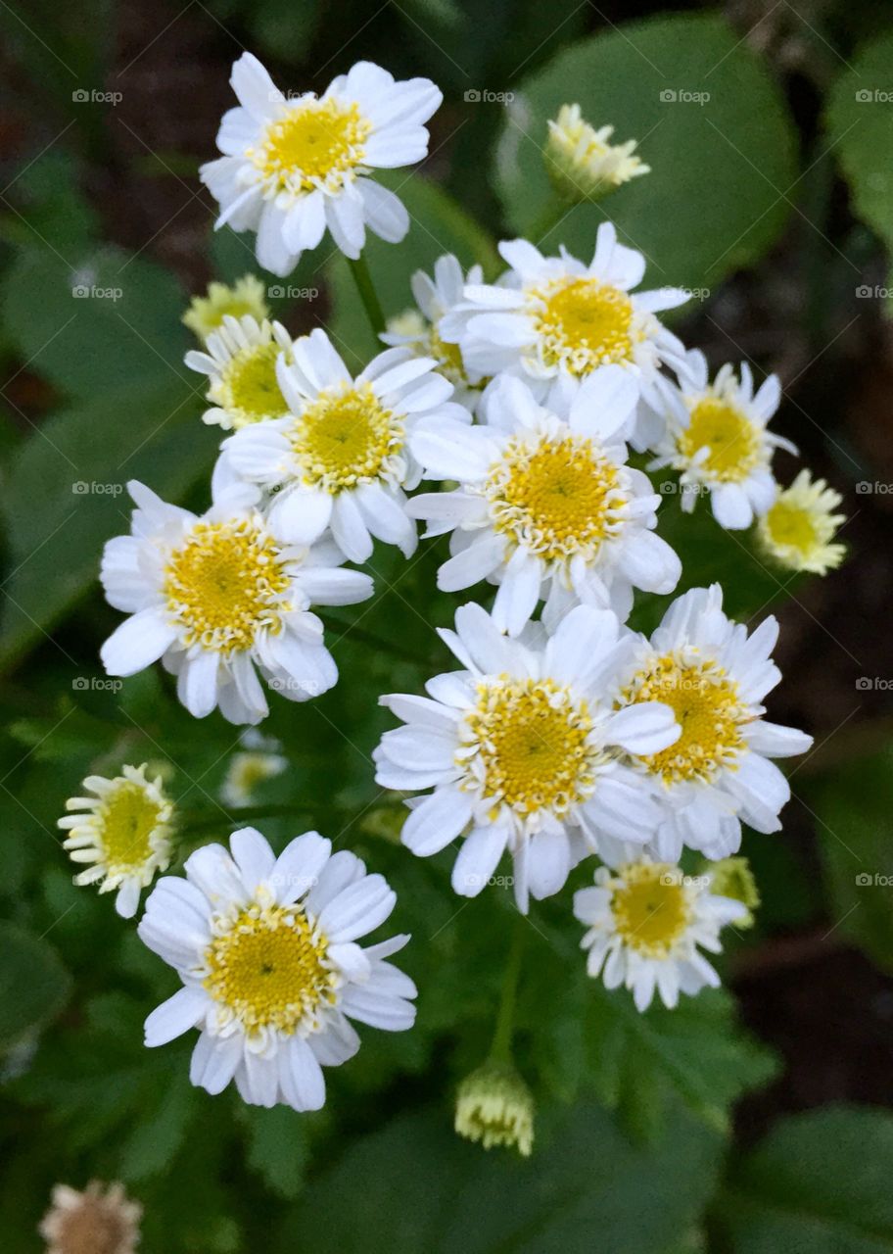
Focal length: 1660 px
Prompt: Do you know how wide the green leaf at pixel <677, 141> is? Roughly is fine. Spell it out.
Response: three centimetres

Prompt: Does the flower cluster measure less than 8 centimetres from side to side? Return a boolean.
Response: true

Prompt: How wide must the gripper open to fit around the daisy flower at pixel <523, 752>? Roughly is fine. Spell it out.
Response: two centimetres

